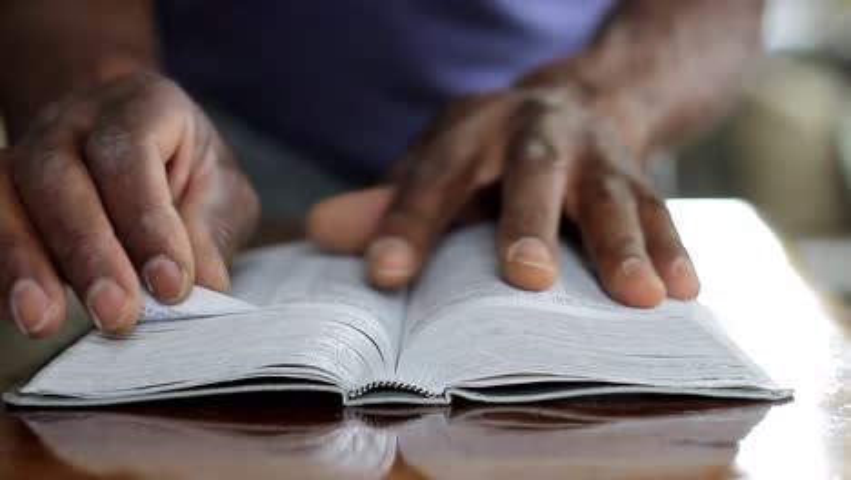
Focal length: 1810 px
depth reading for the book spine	65.3 centimeters.
